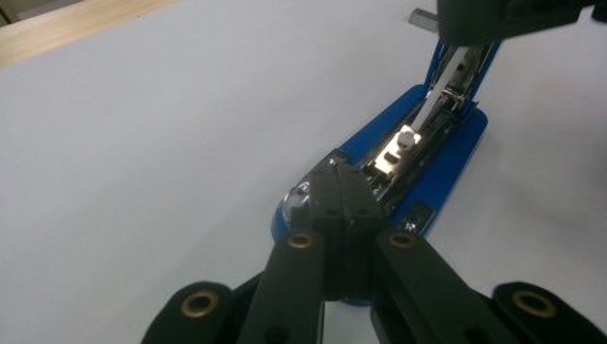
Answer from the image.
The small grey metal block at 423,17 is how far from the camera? 0.249 metres.
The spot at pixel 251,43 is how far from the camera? 0.229 metres.
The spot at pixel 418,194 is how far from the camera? 0.138 metres.
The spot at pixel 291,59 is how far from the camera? 0.219 metres.
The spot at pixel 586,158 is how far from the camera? 0.176 metres.
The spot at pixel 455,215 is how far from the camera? 0.150 metres.
